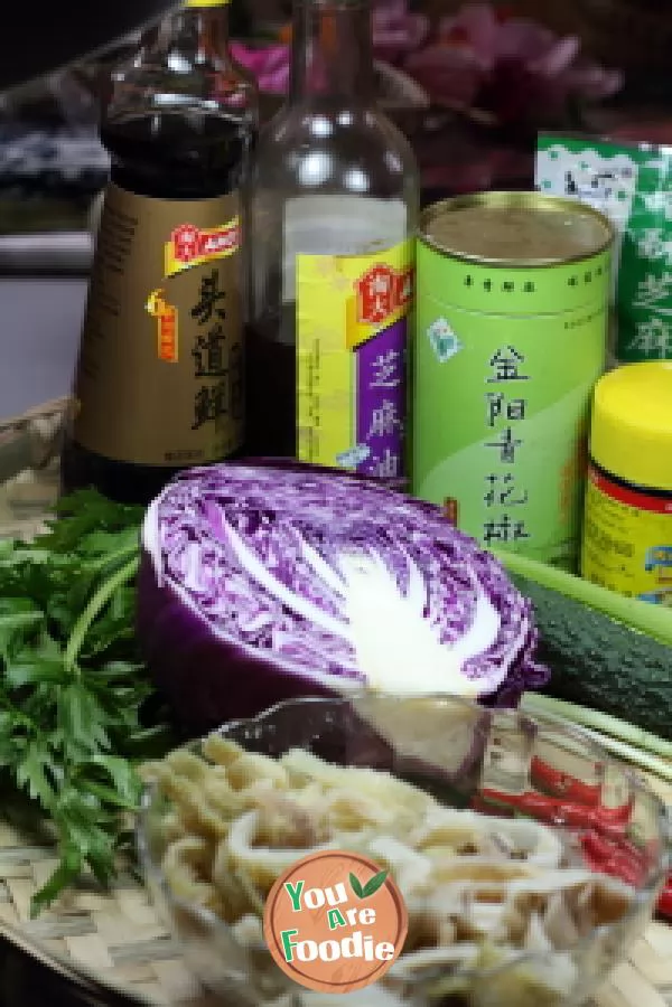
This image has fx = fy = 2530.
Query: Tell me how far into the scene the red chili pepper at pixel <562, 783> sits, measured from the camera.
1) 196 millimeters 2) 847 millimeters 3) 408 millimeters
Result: 2) 847 millimeters
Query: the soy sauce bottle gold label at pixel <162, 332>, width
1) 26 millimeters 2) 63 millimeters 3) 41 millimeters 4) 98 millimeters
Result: 2) 63 millimeters
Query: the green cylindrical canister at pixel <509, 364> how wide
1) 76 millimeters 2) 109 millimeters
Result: 1) 76 millimeters
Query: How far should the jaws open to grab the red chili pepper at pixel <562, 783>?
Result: 8 millimeters.
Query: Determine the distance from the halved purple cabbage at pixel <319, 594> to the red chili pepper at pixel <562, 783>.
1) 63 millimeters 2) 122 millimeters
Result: 2) 122 millimeters
